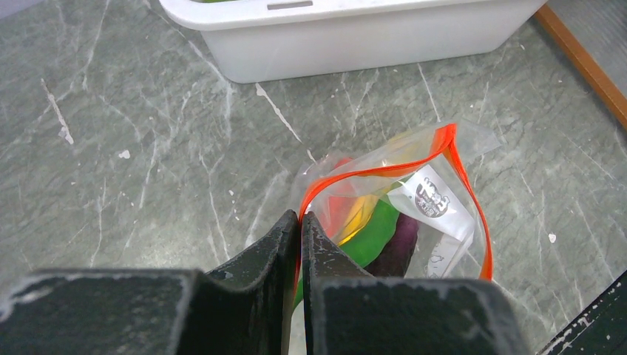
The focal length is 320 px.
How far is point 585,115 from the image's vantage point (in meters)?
0.409

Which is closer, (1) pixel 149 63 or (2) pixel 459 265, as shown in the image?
(2) pixel 459 265

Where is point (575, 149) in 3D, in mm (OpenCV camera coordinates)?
(329, -37, 394)

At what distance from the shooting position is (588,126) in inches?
15.92

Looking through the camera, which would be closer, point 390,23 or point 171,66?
point 390,23

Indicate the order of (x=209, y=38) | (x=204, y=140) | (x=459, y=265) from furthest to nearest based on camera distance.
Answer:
(x=204, y=140)
(x=459, y=265)
(x=209, y=38)

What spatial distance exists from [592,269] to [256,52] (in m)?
0.436

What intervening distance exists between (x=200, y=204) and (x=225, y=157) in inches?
2.40

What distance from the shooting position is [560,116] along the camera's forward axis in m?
0.408

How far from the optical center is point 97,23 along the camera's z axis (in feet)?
1.396

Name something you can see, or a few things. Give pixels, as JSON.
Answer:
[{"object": "bag", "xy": [414, 214]}]

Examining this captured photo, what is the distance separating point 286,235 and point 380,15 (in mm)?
267

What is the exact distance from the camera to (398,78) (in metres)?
0.416

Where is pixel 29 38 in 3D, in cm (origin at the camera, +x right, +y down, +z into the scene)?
(-37.2, -18.5, 41.5)

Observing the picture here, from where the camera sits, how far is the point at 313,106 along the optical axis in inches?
15.74

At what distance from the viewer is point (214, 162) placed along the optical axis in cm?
37.3

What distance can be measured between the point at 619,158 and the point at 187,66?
21.90 inches

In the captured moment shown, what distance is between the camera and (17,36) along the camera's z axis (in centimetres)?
41.5
